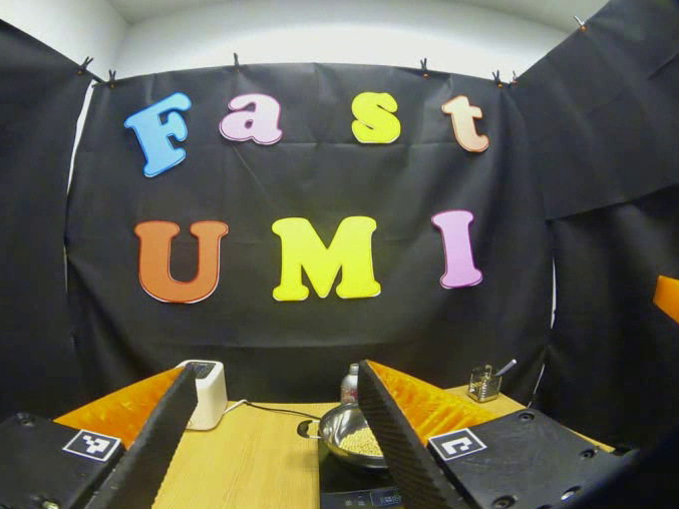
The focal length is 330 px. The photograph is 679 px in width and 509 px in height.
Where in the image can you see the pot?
(352, 438)

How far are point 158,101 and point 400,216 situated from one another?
1.042 meters

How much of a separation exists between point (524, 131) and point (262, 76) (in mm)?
1132

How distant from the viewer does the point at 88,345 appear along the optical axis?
31.62 inches

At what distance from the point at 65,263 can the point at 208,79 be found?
97.7 cm

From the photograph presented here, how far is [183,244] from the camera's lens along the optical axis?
0.938 metres

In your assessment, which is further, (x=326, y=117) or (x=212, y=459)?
(x=326, y=117)

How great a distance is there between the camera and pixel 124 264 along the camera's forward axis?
2.890 ft

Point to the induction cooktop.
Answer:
(352,490)

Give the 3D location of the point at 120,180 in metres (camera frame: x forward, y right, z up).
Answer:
(0.902, -0.755, 0.285)

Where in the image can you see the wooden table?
[247, 506]

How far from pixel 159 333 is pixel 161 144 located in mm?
749

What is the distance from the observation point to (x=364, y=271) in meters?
1.045

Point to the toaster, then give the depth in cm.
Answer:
(207, 393), 61.2 cm

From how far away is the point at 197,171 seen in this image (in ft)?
3.195

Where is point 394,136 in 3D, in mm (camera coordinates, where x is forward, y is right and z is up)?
(1125, 222, 495)

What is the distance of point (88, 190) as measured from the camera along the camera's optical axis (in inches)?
33.98

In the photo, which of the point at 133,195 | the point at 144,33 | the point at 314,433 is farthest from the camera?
the point at 144,33

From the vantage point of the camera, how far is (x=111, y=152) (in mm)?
899

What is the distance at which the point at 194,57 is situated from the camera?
4.866ft

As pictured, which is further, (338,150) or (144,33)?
(144,33)
